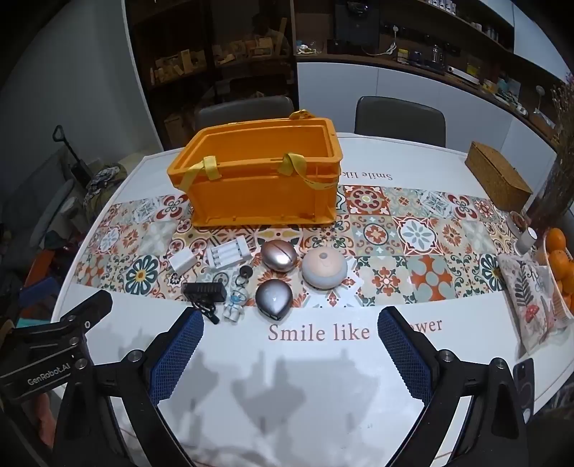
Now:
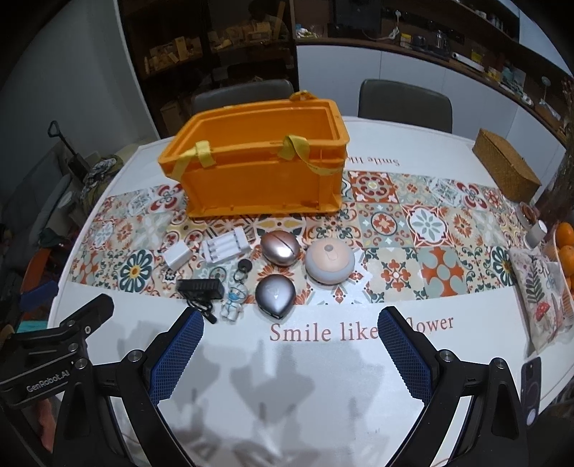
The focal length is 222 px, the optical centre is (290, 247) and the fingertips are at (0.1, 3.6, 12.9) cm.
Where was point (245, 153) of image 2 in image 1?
[248, 168]
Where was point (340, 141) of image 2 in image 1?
[334, 158]
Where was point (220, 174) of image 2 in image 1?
[224, 187]
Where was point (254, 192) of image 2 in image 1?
[255, 204]
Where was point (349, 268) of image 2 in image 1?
[342, 274]
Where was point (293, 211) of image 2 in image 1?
[291, 222]
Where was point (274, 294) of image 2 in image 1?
[273, 297]
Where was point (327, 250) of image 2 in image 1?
[322, 258]
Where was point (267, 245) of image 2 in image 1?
[267, 253]
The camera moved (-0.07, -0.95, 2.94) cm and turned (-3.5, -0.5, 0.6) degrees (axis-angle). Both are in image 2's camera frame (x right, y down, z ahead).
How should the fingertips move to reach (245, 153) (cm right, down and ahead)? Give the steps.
Match in image 1: (248, 168)
Lens distortion: small
With the camera's turn undone = (248, 168) rotated by (3.5, 0.5, -0.6) degrees = (248, 153)
Shift in x = 248 - 245 = 3 px, too small to triangulate
Depth by eye ≈ 28.3 cm
Right of the camera ≈ -6.2 cm
Down from the camera ≈ -13.1 cm
Offset = (right, down, depth) - fingertips = (-6.2, -13.1, 28.3) - (0.1, 3.6, 12.9) = (-6.3, -16.7, 15.4) cm
Between the fingers? no
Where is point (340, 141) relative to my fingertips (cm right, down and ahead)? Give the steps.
Match in image 1: (334, 158)
Lens distortion: too large to triangulate
Depth by eye ≈ 26.6 cm
Right of the camera ≈ 6.7 cm
Down from the camera ≈ -14.1 cm
Offset = (right, down, depth) - fingertips = (6.7, -14.1, 26.6) - (0.1, 3.6, 12.9) = (6.6, -17.7, 13.7) cm
Between the fingers? no
